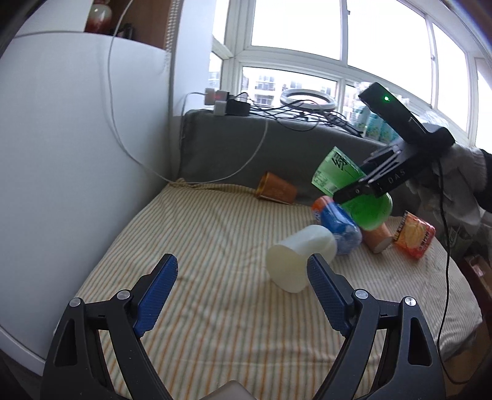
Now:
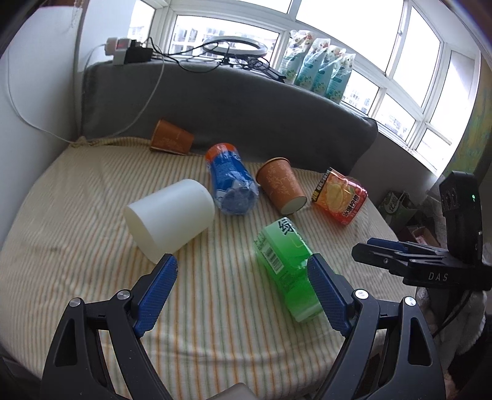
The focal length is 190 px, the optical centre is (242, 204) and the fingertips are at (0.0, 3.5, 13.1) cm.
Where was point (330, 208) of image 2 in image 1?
[408, 245]
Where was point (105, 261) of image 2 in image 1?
[243, 292]
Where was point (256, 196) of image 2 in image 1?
[360, 238]
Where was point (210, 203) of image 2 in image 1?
[334, 243]
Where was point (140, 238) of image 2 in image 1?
[279, 273]
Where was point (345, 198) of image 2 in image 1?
[419, 235]
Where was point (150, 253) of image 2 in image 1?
[288, 285]
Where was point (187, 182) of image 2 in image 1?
[317, 226]
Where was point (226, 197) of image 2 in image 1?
[340, 239]
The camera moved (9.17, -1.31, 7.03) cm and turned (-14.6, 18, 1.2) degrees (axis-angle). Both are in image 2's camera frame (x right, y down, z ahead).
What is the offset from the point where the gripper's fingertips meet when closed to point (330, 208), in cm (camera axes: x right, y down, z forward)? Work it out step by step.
Same point in image 1: (408, 245)
Lens distortion: too large to triangulate
Depth by eye ≈ 33.3 cm
Right of the camera ≈ 16.7 cm
Down from the camera ≈ 0.7 cm
Offset = (right, down, depth) - fingertips = (16.7, 0.7, 33.3) - (0.0, 3.5, 13.1) = (16.7, -2.8, 20.2) cm
Would closing now pinch that exact spot? no
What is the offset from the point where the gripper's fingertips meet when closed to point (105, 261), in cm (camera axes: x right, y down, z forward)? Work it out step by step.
Same point in image 1: (243, 292)
Lens distortion: too large to triangulate
Depth by eye ≈ 18.0 cm
Right of the camera ≈ -16.7 cm
Down from the camera ≈ 6.9 cm
Offset = (right, down, depth) - fingertips = (-16.7, 6.9, 18.0) - (0.0, 3.5, 13.1) = (-16.7, 3.4, 4.9) cm
Would closing now pinch that exact spot? no
